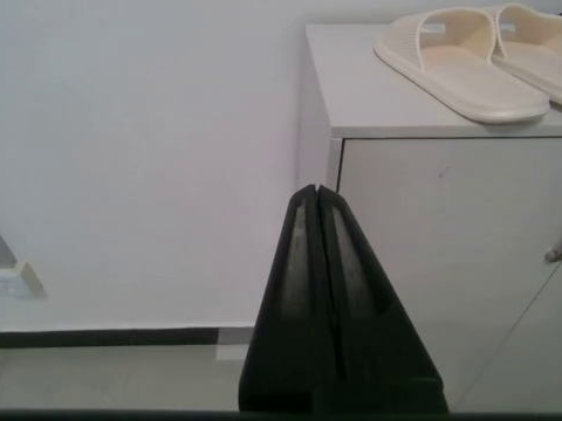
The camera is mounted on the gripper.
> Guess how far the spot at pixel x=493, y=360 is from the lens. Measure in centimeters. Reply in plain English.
About 48.1 cm.
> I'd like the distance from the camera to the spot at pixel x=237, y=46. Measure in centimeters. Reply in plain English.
Close to 46.7 cm.
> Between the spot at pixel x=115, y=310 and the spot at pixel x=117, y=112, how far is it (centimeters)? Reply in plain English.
Somewhere around 44.6 cm.
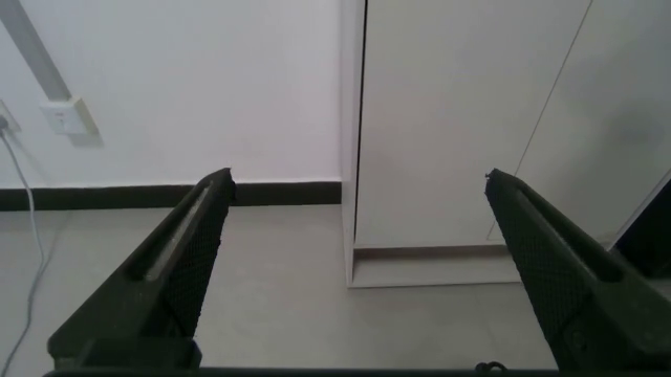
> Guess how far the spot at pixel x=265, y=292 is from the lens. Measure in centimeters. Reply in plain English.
About 63.7 cm.
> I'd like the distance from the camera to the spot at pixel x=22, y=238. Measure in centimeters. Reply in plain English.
Close to 72.3 cm.
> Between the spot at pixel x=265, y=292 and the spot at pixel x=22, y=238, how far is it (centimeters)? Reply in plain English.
Somewhere around 54.7 cm.
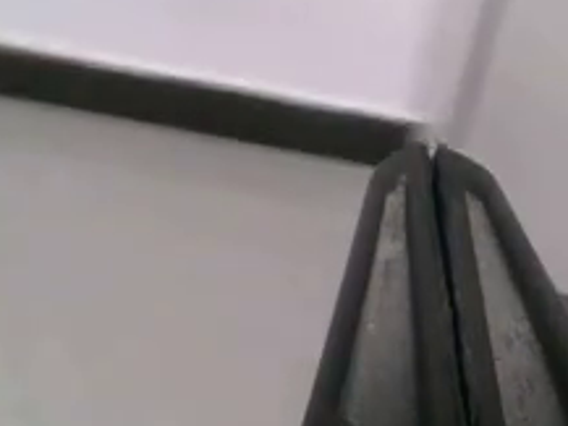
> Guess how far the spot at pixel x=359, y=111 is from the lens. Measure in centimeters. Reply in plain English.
About 84.4 cm.
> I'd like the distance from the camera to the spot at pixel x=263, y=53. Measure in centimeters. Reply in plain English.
Close to 82.4 cm.
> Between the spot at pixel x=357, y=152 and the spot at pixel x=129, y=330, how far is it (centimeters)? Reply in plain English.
Somewhere around 29.1 cm.
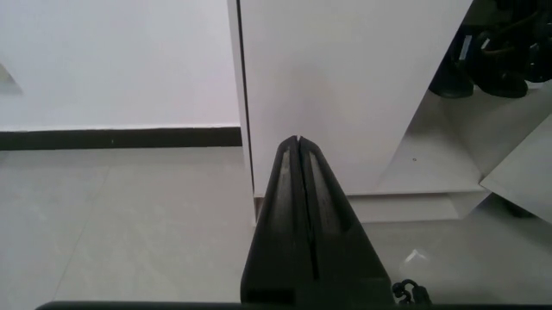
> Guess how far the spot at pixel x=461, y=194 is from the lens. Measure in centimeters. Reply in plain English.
About 57.3 cm.
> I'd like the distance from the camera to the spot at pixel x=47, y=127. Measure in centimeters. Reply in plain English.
Close to 65.7 cm.
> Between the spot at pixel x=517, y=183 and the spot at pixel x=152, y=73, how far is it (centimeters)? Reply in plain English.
Somewhere around 69.3 cm.
